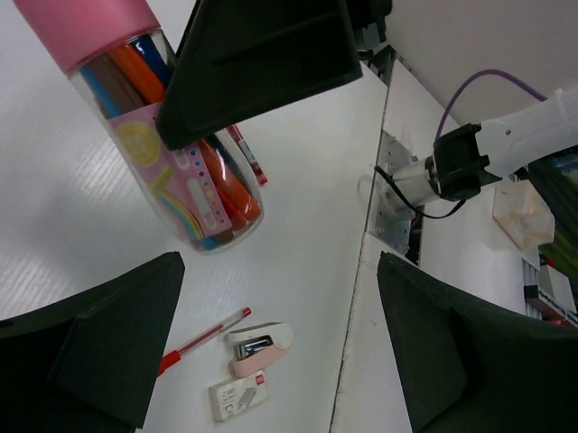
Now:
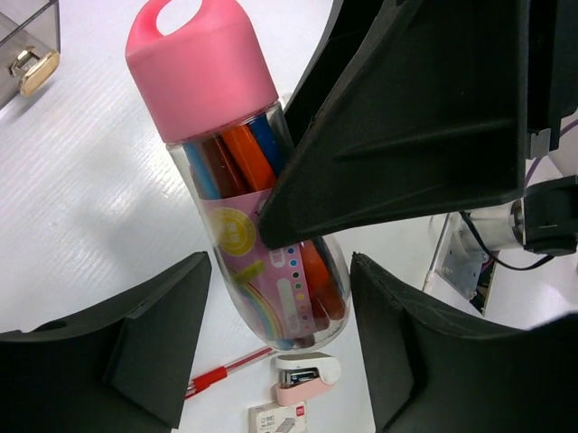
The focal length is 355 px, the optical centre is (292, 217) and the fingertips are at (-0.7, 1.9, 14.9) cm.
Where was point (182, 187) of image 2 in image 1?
[105, 179]
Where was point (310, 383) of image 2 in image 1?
[265, 351]
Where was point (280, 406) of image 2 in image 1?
[239, 378]
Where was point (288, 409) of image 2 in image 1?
[247, 380]
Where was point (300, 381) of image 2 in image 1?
[255, 350]
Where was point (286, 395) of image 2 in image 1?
[243, 366]
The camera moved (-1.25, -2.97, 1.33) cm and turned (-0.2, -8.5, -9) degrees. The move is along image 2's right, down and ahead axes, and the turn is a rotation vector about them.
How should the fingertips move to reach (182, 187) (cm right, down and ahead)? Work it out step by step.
Same point in image 1: (105, 179)
Lens distortion: small
With the camera's turn undone = (105, 179) rotated by (0.2, 8.5, 9) degrees = (175, 157)
Shift in y = 157 − 187 = -30 px
Pixels from centre = 157 − 217 = -60 px
Depth = (focal length × move down − pixels from centre × move ahead) ÷ shift = (355 × (-2.97) − (-60) × 1.33) ÷ (-30) = (-1054.35 − (-79.8)) ÷ (-30) = -974.55 ÷ (-30) = 32.5 cm
Right of the camera = (x − centre x) × depth ÷ focal length = (182 − 292) × 32.5 ÷ 355 = -10.1 cm
Down from the camera = (y − centre y) × depth ÷ focal length = (187 − 217) × 32.5 ÷ 355 = -2.7 cm
From the fingertips = (right, down, depth) − fingertips = (-10.1, -2.7, 32.5) − (-0.7, 1.9, 14.9) = (-9.4, -4.6, 17.6) cm
If I closed now, would that point be between the fingertips? no
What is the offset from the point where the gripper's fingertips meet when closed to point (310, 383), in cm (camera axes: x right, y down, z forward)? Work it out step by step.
Same point in image 1: (265, 351)
Lens distortion: small
With the camera's turn undone = (265, 351) rotated by (0.2, 8.5, 9) degrees = (297, 347)
Shift in y = 347 − 383 = -36 px
Pixels from centre = 347 − 217 = 130 px
Depth = (focal length × move down − pixels from centre × move ahead) ÷ shift = (355 × (-2.97) − 130 × 1.33) ÷ (-36) = (-1054.35 − 172.9) ÷ (-36) = -1227.25 ÷ (-36) = 34.1 cm
Right of the camera ≈ 1.7 cm
Down from the camera ≈ 16.2 cm
From the fingertips = (right, down, depth) − fingertips = (1.7, 16.2, 34.1) − (-0.7, 1.9, 14.9) = (2.4, 14.3, 19.2) cm
If I closed now, would that point be between the fingertips? no
